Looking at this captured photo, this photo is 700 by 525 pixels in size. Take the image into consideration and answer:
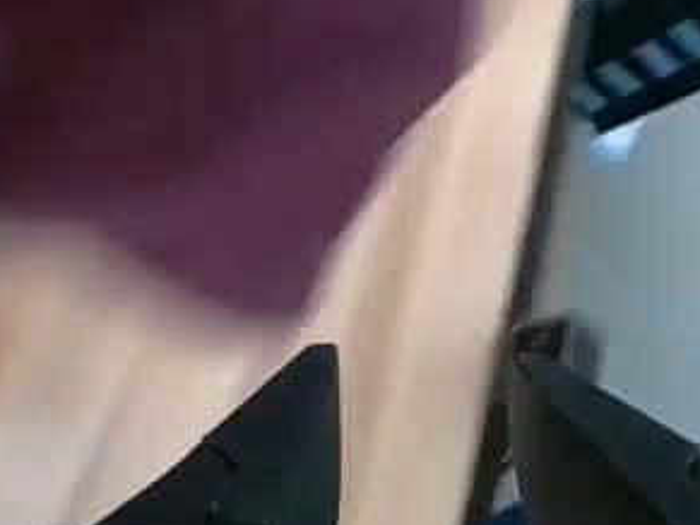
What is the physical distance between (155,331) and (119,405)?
3.4 centimetres

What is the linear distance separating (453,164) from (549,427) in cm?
37.2

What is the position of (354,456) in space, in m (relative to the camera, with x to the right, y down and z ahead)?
(0.002, 0.091, 0.366)

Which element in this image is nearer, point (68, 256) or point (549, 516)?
point (549, 516)

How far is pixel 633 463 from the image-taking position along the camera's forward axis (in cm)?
7.3

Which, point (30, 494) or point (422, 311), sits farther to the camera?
point (422, 311)

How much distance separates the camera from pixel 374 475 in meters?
0.370

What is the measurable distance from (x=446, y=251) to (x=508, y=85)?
0.445 feet

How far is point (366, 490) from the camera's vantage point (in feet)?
1.199

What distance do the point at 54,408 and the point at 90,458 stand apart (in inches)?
0.93

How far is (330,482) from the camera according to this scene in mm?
87

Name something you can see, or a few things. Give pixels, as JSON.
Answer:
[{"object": "hat", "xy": [167, 25]}]

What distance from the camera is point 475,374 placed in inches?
16.60

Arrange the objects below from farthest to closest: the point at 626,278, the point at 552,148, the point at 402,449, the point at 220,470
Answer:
the point at 626,278
the point at 552,148
the point at 402,449
the point at 220,470

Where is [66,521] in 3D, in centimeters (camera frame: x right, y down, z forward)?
(-10.5, 9.5, 29.0)

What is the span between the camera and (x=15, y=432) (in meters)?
0.288

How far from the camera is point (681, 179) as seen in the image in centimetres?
207.5

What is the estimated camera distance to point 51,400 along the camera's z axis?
0.975 ft
